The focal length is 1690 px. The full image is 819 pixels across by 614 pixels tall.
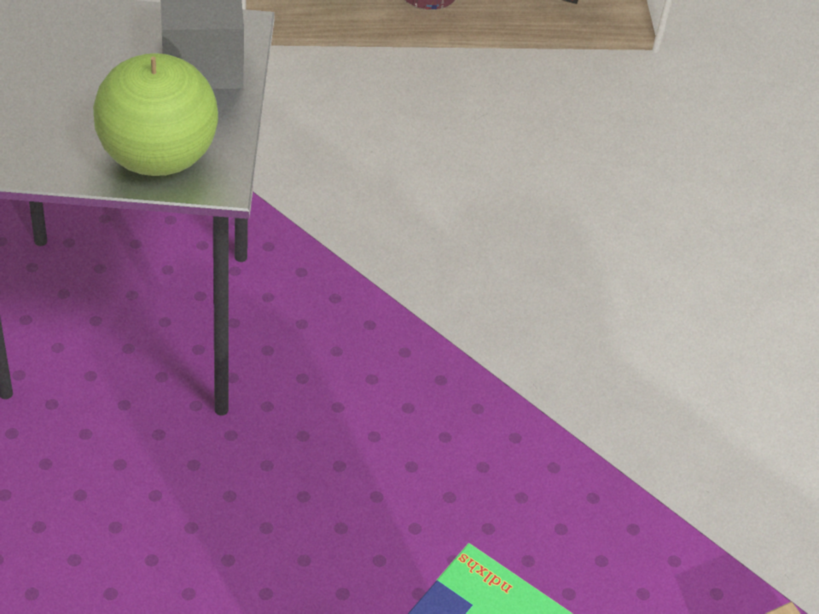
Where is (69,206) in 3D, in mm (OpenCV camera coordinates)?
(-237, -70, 1178)

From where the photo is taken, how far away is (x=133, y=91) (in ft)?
2.873

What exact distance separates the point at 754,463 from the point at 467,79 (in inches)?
26.81

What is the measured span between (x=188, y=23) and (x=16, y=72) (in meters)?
0.108

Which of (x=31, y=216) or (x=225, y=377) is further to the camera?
(x=31, y=216)

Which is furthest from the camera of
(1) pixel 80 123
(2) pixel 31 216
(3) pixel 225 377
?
(2) pixel 31 216

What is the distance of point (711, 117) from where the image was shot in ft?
7.466

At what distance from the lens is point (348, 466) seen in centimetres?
106.1

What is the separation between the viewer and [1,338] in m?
1.025

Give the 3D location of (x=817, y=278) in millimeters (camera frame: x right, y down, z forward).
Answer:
(509, -36, 2107)

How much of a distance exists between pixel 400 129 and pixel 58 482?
1241mm

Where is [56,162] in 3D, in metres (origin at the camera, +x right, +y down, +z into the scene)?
(-0.192, -0.079, 0.919)

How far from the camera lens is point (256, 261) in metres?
1.161

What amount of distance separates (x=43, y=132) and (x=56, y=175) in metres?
0.034

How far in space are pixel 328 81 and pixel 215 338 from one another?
50.41 inches

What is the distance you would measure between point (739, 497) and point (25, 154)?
1.166 m

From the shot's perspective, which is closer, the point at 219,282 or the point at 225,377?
the point at 219,282

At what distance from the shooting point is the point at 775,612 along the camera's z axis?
3.175ft

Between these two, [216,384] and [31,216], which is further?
[31,216]

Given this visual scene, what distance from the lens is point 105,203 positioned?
908 mm

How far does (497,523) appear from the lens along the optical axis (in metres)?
1.044

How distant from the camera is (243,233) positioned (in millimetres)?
1136

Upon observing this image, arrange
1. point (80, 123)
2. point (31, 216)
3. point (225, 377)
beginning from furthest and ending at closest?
point (31, 216)
point (225, 377)
point (80, 123)
